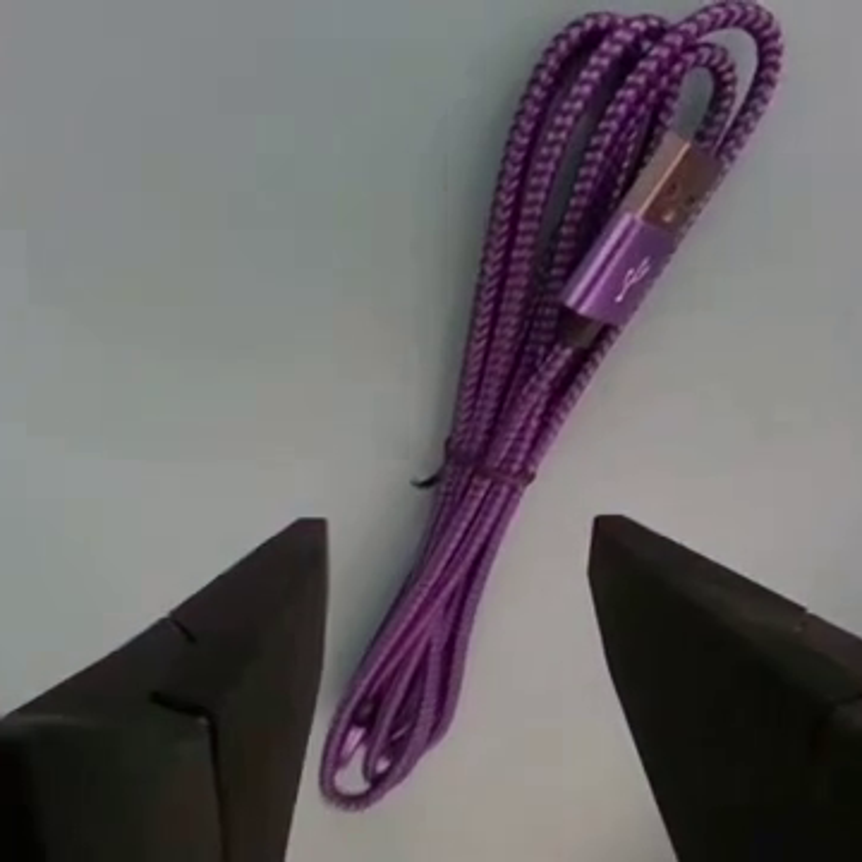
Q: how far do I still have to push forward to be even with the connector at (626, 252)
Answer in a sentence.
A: Along the tool axis, the connector at (626, 252) sits beyond the tool tip by 2.4 cm.
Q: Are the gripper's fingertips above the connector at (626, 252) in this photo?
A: No.
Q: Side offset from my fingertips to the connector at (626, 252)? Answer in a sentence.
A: Lining my fingers up with the connector at (626, 252) takes a sideways move of 2.3 cm right.
